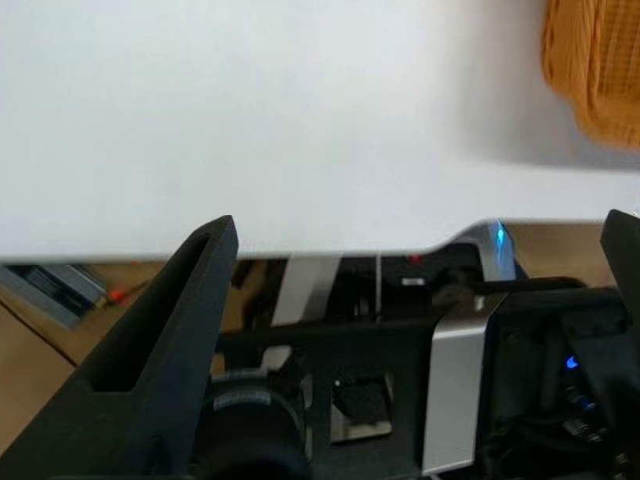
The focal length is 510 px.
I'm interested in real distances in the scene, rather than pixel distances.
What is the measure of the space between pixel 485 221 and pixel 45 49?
31.3cm

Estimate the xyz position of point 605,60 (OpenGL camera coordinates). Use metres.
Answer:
(0.235, 0.149, -0.391)

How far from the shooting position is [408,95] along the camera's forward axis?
0.36m

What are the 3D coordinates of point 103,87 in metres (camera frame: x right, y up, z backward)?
(-0.128, 0.091, -0.325)

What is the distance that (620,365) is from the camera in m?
0.43

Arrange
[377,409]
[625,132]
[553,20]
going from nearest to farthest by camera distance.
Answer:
[625,132]
[553,20]
[377,409]

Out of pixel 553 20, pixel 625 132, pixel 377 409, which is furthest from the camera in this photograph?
pixel 377 409

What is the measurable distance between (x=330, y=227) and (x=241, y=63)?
0.12 metres

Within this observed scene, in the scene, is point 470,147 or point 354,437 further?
point 354,437

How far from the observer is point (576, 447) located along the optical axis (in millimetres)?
439

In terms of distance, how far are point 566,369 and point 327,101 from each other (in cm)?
32.9

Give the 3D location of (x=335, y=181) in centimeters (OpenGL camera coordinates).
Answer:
(1.2, 4.1, -36.3)

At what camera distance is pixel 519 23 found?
37.0 cm

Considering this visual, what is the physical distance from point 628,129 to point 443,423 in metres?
0.28

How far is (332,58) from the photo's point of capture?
347 mm

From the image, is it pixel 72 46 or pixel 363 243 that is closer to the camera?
pixel 72 46

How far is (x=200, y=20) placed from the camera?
0.33 meters

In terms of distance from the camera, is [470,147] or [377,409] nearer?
[470,147]

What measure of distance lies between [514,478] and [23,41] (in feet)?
1.70

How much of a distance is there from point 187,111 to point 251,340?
16.8cm

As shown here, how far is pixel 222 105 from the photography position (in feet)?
1.11

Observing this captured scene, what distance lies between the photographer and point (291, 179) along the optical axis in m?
0.36

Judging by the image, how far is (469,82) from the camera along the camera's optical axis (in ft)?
1.21
